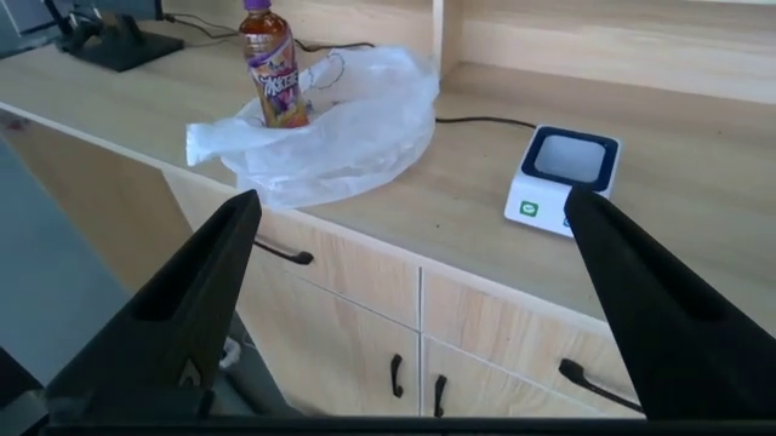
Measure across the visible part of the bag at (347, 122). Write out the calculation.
Actual span ≈ 25.2 cm
Edges: (238, 179), (435, 77)
Span in pixels = √((435 − 238)² + (179 − 77)²) = 222 px
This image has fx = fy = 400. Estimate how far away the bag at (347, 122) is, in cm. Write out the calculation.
Depth = focal length × actual span / span in pixels = 400 × 25.2 / 222 = 45.4 cm
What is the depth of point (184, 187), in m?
0.565
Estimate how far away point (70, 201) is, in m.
1.145
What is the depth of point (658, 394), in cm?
8.1
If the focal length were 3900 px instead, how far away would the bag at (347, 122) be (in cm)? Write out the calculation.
Depth = focal length × actual span / span in pixels = 3900 × 25.2 / 222 = 442.7 cm
